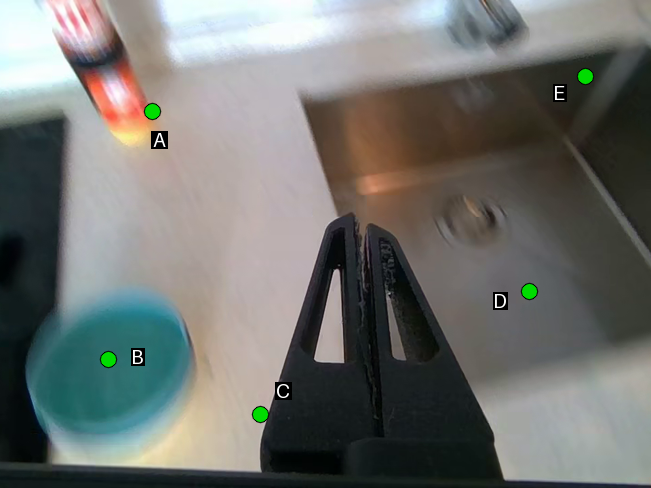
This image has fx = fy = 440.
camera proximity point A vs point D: Point A.
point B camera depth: 36.0 centimeters.
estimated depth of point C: 36.8 centimeters.
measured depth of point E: 67.6 centimeters.
